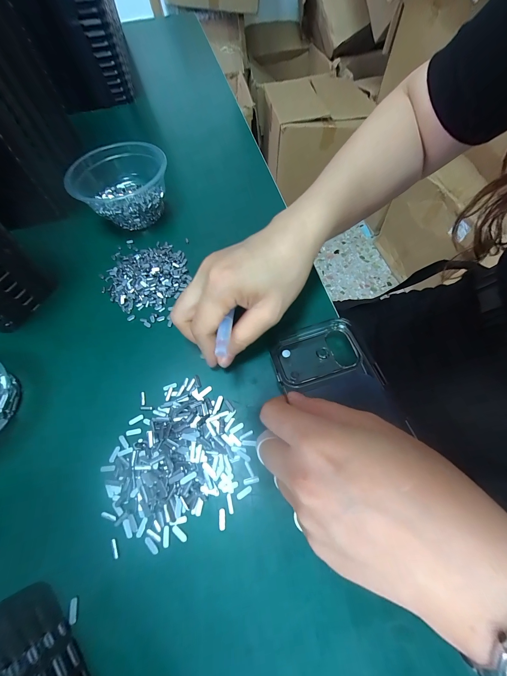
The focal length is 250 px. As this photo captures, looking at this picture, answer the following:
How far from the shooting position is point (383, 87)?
1154 millimetres

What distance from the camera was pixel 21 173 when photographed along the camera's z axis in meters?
0.28

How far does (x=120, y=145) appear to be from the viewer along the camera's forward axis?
30.1 cm

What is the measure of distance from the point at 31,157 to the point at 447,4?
142.2cm

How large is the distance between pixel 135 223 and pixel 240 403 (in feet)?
0.83

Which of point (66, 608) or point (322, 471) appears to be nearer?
point (322, 471)

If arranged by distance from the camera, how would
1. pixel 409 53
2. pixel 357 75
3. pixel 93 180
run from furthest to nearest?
1. pixel 357 75
2. pixel 409 53
3. pixel 93 180

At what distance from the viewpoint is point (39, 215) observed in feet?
1.06

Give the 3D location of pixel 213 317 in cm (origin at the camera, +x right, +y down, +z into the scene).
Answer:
(-2.8, -1.5, 17.6)

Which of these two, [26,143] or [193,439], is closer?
[193,439]

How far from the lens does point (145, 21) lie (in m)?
0.67

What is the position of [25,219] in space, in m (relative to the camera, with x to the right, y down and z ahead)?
(-0.296, -0.154, 0.322)

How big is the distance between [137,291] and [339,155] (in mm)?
243

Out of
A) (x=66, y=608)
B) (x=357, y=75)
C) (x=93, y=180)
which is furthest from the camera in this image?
(x=357, y=75)

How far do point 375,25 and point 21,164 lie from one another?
2.00m

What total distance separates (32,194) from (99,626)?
1.382 ft

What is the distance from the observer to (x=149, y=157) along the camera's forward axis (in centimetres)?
30.4

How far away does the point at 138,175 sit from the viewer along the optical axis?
31.8 cm

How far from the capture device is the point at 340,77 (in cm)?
149.2

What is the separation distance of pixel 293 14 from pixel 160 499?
2957 millimetres

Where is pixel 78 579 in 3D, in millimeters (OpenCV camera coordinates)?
(-119, 165, 169)

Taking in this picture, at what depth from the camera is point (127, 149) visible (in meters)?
0.30

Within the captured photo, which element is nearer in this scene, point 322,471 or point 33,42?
point 322,471
